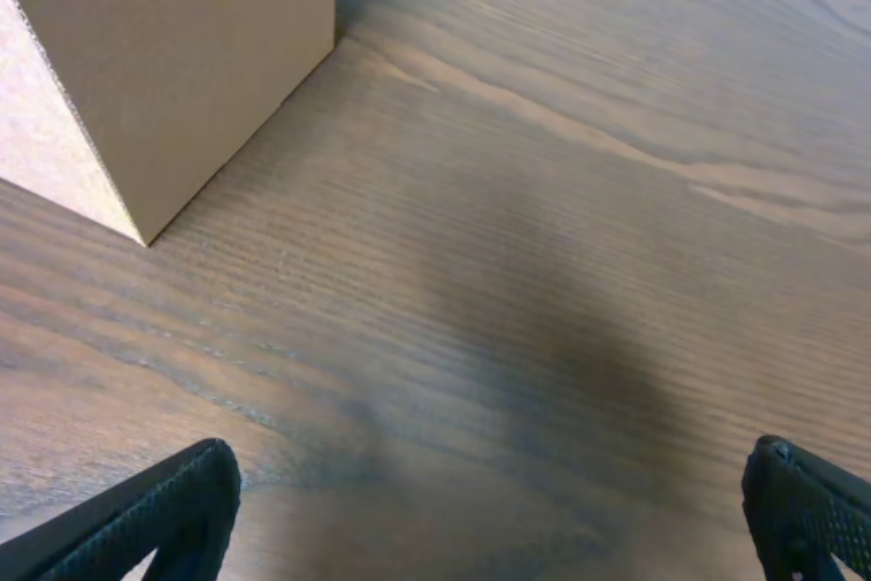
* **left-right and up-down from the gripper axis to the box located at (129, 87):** 99 millimetres left, then 62 millimetres up
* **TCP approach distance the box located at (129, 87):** 80 millimetres
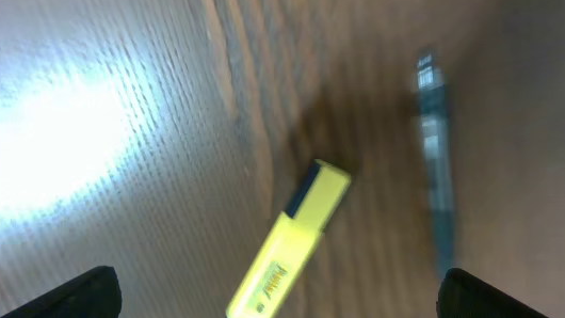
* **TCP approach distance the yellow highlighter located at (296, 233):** 85 millimetres
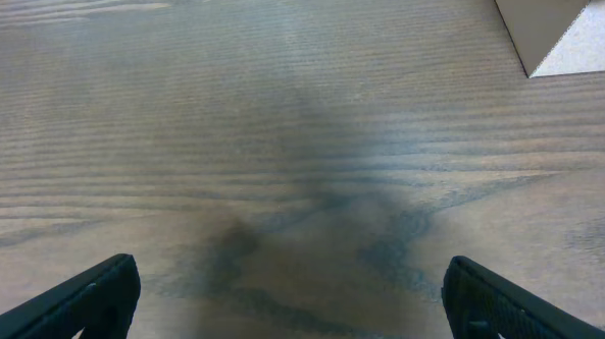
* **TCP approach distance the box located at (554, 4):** 123 millimetres
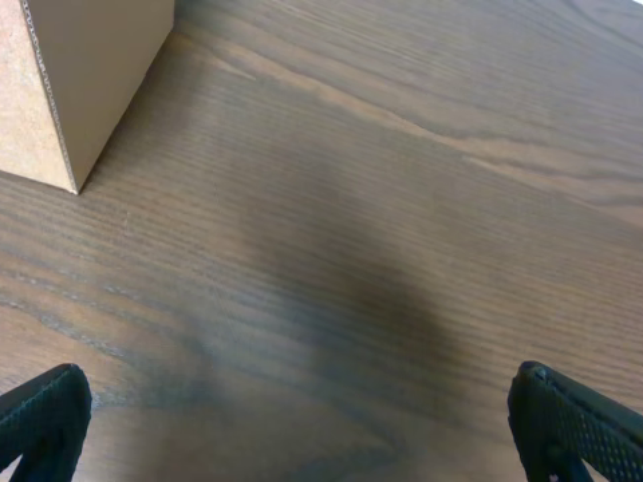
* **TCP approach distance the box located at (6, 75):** 78 millimetres
